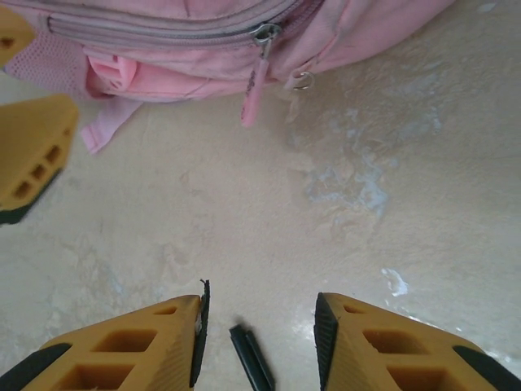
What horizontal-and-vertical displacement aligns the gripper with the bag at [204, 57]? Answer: 28 millimeters to the left, 62 millimeters up.
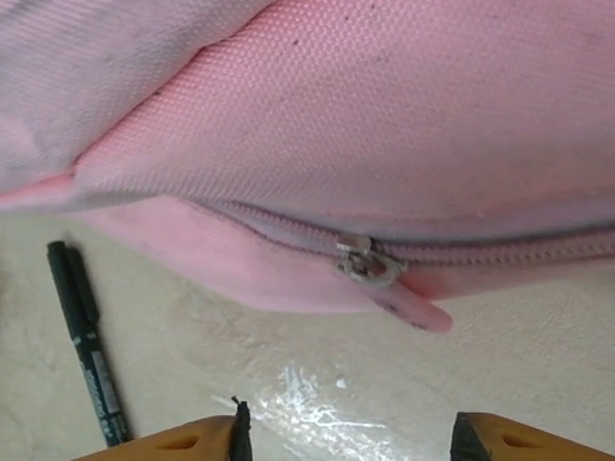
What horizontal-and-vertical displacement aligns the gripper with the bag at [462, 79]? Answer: 15 millimeters to the right, 58 millimeters up.
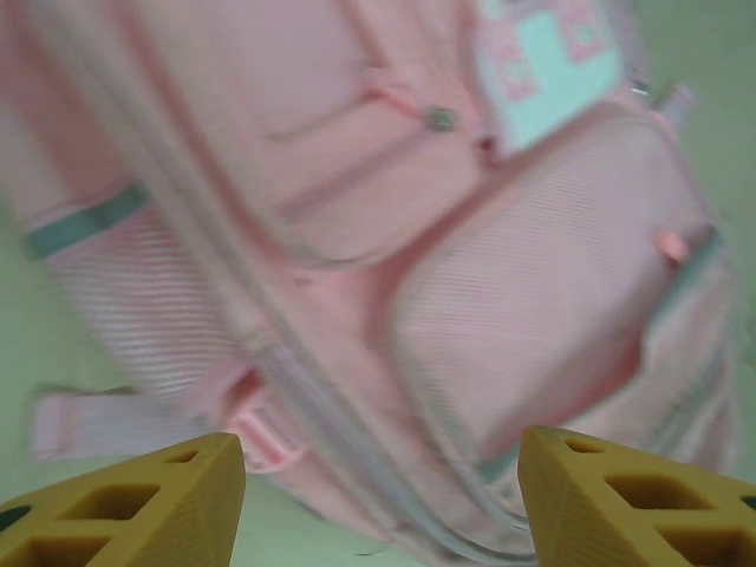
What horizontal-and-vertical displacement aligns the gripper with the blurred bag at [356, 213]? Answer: 9 millimeters to the left, 15 millimeters up.
